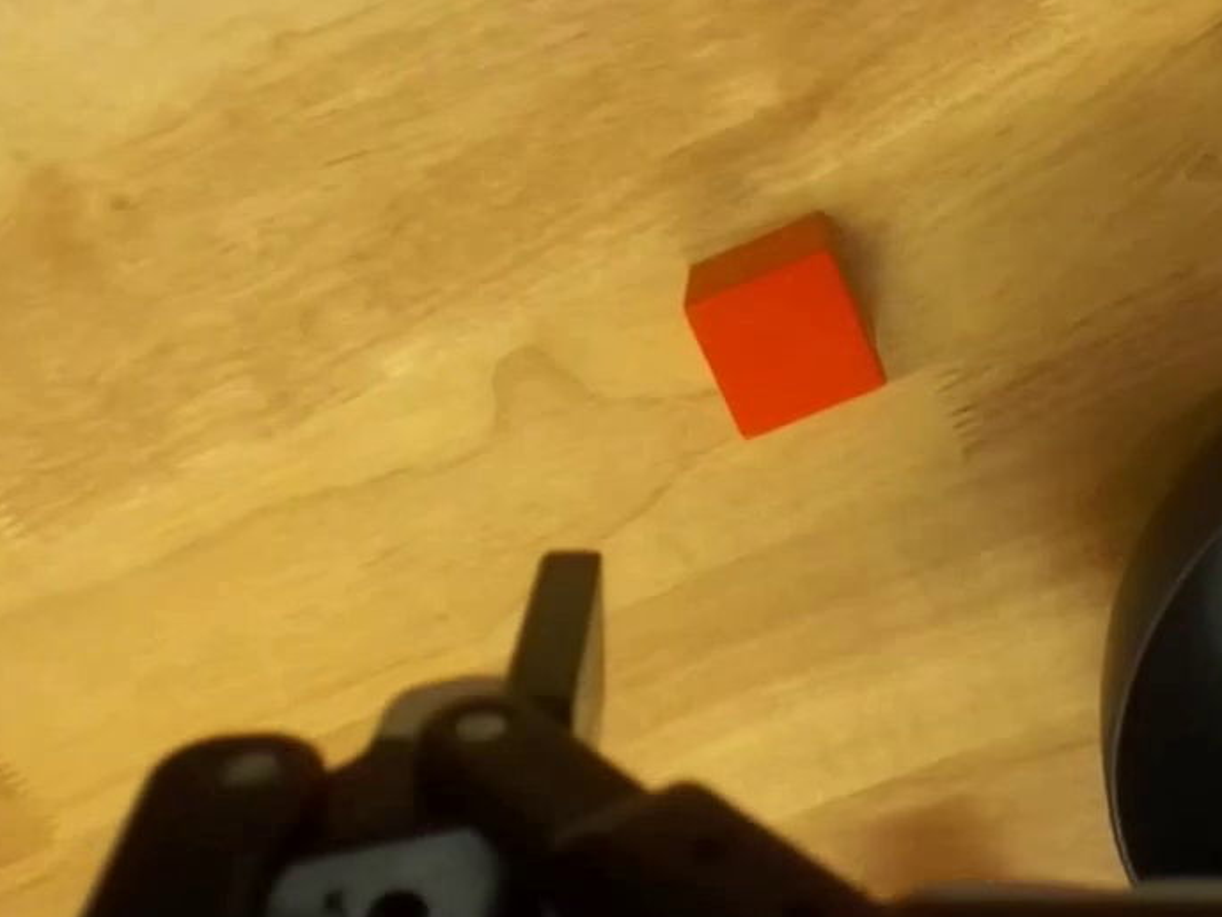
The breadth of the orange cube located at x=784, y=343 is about three centimetres.
